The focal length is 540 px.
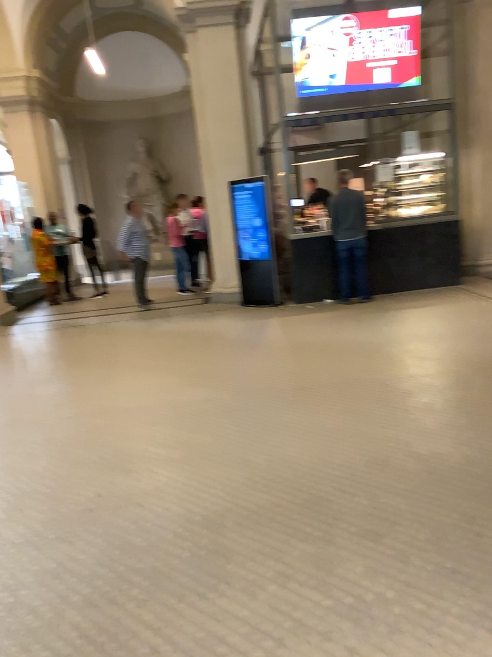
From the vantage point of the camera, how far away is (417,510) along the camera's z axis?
2.52 meters

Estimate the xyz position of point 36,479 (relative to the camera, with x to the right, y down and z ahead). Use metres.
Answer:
(-1.26, 0.91, 3.24)

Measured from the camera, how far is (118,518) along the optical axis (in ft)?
8.91

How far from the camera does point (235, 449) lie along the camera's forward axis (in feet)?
11.0

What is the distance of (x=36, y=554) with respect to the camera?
98.5 inches

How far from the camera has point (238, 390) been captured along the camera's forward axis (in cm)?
438

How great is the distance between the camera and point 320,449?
10.6ft

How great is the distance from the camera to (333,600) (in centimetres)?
203

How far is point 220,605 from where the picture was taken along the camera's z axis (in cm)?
206

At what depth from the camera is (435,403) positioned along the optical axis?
3.74 metres

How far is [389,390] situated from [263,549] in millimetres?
2028

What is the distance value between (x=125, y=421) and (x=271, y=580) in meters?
2.11

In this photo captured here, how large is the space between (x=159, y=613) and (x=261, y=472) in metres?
1.09

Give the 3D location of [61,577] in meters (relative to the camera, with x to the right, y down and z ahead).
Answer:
(-0.79, 1.06, 2.31)

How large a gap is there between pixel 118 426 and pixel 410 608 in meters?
2.50

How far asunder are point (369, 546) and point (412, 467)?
740mm

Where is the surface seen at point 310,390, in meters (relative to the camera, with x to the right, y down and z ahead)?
(0.49, 0.49, 4.23)
